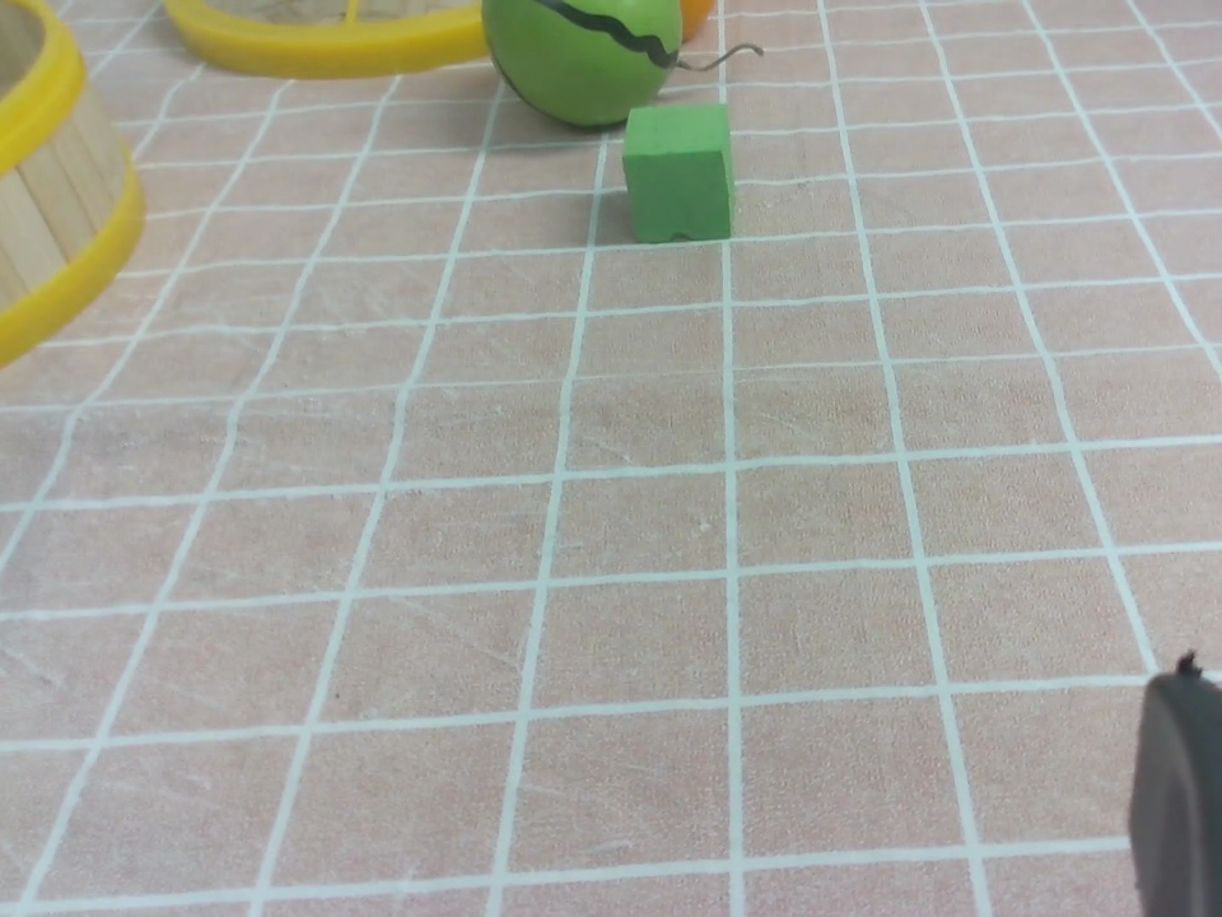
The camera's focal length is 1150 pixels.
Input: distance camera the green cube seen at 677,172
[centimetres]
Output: Depth: 38.6 cm.
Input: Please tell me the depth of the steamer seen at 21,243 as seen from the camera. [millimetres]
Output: The camera is 365 mm from the steamer seen at 21,243.
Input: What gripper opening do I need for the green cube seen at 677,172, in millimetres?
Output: Best guess: 36 mm.
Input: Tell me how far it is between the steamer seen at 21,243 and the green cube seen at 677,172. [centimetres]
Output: Close to 20.8 cm.
